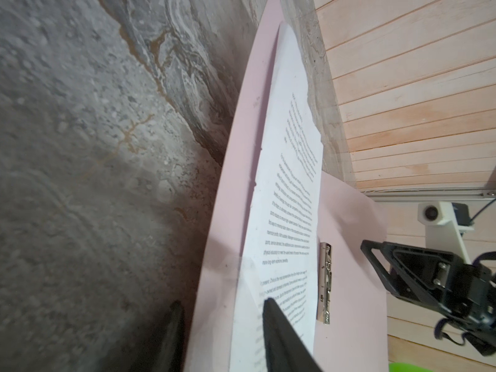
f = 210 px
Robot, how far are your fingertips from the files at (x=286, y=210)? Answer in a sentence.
The files at (x=286, y=210) is located 0.095m from the end effector's fingertips.
